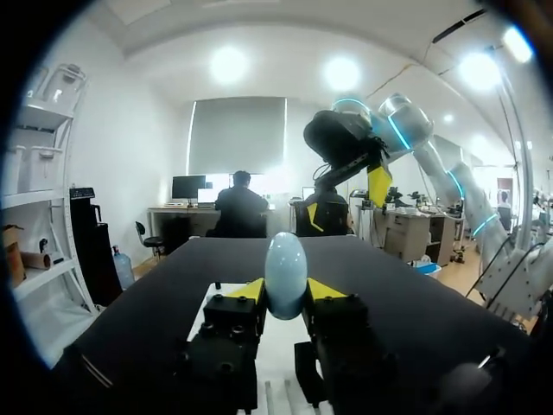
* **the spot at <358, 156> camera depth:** 24.0 centimetres.
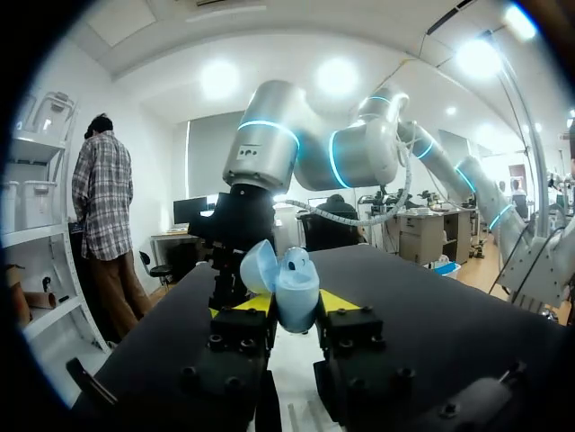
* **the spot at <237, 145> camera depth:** 22.5 centimetres.
